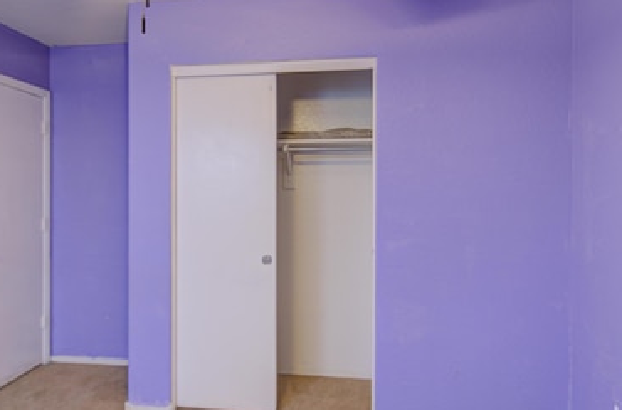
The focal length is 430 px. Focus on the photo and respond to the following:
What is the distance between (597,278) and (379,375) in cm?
120

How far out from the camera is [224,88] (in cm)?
252

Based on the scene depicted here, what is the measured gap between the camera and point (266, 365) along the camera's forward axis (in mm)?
2625

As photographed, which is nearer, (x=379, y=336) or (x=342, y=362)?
(x=379, y=336)

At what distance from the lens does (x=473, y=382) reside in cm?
251

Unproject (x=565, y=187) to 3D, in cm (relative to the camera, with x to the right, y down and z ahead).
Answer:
(133, -11, 243)

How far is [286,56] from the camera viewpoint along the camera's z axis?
2.47 metres

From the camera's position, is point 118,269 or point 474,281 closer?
point 474,281

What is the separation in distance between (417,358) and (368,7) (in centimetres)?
198

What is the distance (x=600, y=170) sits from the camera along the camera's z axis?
218 centimetres

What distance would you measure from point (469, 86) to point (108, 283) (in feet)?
9.38

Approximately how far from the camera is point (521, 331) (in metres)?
2.48

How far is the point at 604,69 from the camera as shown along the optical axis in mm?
2121

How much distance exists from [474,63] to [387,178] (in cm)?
78

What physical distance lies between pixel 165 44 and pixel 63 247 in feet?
6.09

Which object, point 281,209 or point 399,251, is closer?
point 399,251

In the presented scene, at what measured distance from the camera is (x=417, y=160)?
247cm

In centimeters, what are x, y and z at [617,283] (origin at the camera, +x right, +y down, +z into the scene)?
(134, 33, 208)

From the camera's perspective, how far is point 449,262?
248 centimetres

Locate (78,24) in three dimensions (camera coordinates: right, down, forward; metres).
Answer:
(-1.60, -1.24, 2.76)

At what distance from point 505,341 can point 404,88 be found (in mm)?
1475
